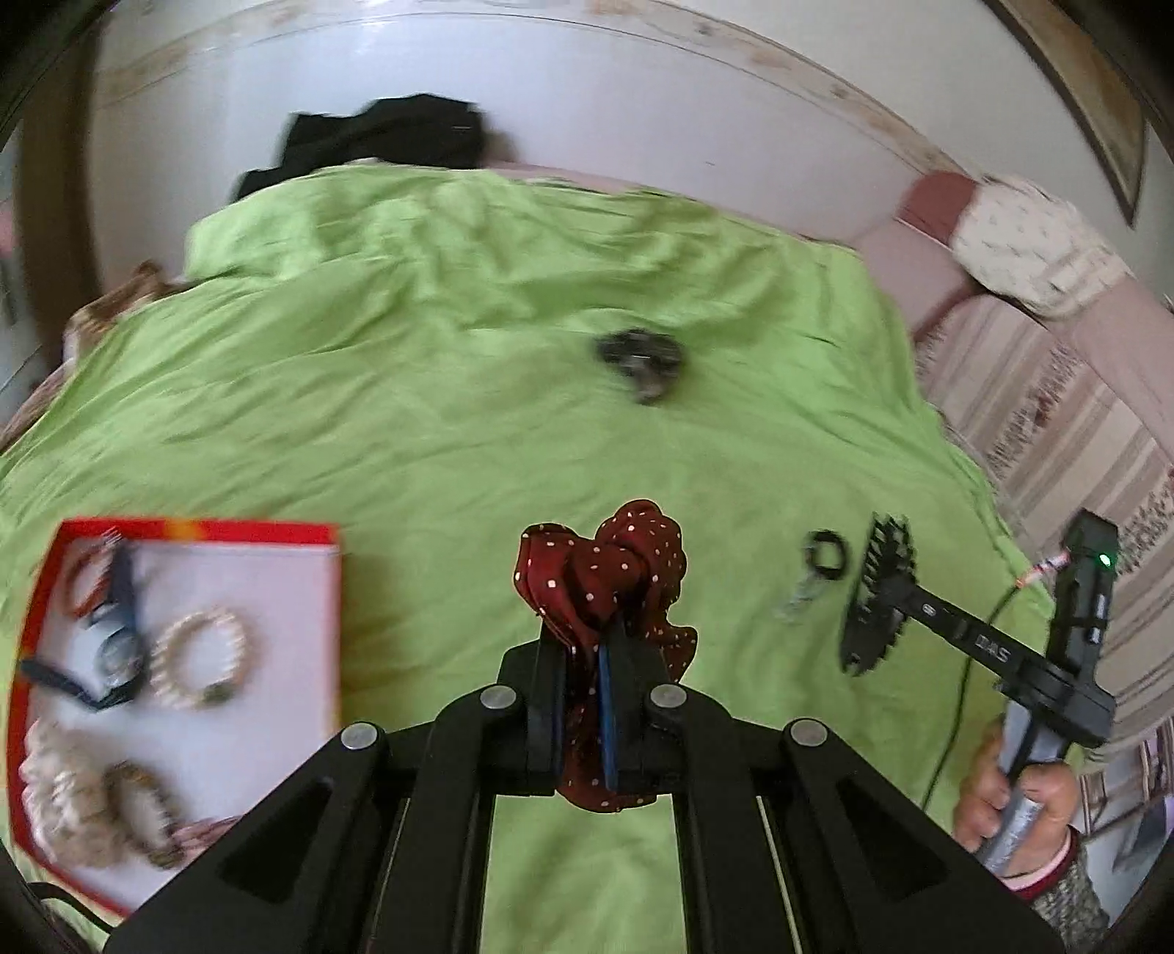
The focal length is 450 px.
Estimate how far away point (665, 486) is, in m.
0.382
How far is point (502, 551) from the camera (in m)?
0.302
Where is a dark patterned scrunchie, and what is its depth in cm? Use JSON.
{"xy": [639, 360], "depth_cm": 44.7}
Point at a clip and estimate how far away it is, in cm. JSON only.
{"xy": [877, 602], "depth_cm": 24.4}
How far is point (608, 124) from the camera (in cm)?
60.2
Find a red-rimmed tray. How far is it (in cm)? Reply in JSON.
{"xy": [309, 536], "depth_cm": 25.0}
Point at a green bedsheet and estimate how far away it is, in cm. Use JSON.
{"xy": [441, 412], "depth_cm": 38.8}
